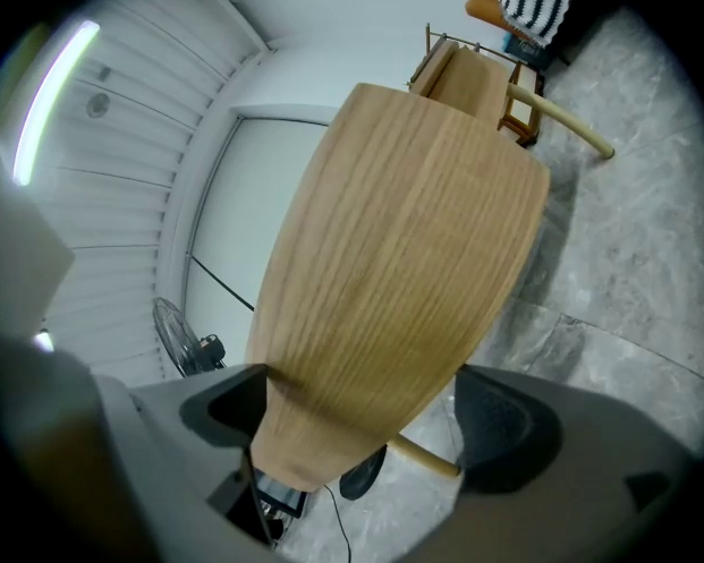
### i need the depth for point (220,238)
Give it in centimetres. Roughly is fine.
about 152 centimetres

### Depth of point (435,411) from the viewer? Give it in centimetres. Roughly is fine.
about 47 centimetres

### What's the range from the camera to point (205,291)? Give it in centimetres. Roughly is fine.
about 166 centimetres

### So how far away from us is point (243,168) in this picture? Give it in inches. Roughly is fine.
about 54 inches

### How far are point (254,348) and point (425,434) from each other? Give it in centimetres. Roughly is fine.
about 68 centimetres

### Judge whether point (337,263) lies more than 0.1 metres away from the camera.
no

